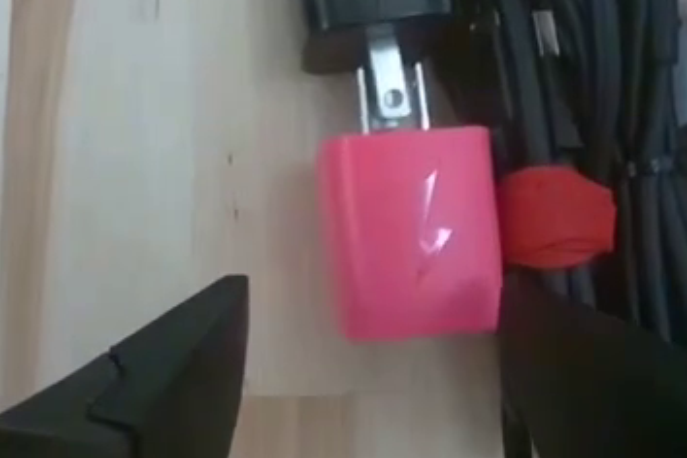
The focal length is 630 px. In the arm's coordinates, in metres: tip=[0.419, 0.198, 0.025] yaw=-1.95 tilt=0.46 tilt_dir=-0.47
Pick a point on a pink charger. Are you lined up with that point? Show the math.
Pink charger: pixel (410, 231)
Going straight down, the gripper lands at: (371, 295)
Offset right in the picture ≈ 0.007 m
Offset up in the picture ≈ 0.012 m
Picture right, in the arm's axes = (cos(yaw), sin(yaw)) = (cos(-1.95), sin(-1.95)) = (-0.370, -0.929)
Picture up, in the arm's axes = (-sin(yaw), cos(yaw)) = (0.929, -0.370)
Move = offset right × picture right + offset up × picture up = 0.007 × (-0.370, -0.929) + 0.012 × (0.929, -0.370) = (0.009, -0.011) m
Target = tip + move = (0.419, 0.198) + (0.009, -0.011) = (0.428, 0.187) m
Length of the move = √(0.009² + (-0.011)²) = 0.014 m
Lined up (within 0.02 m)? 0.014 < 0.02, so yes
